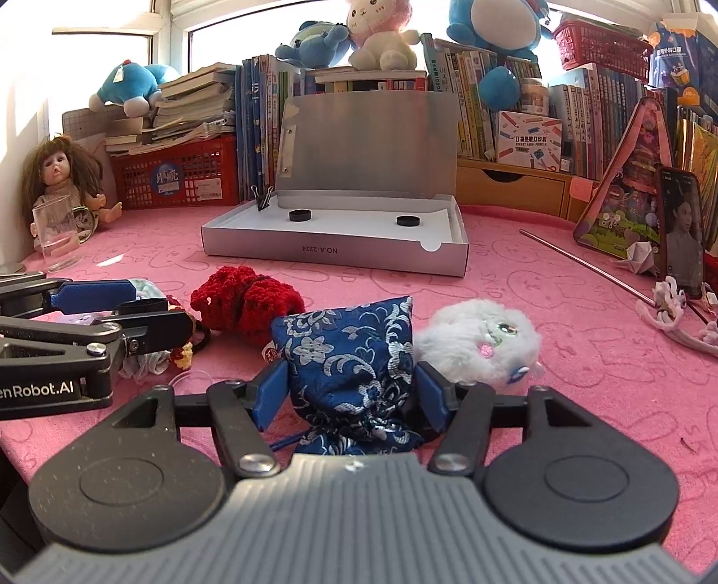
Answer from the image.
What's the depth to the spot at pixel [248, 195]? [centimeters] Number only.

62.0

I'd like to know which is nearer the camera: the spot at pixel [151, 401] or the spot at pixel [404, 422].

spot at pixel [151, 401]

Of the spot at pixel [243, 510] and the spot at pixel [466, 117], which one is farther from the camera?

spot at pixel [466, 117]

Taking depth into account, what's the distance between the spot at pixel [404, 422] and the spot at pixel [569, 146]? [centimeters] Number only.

56.5

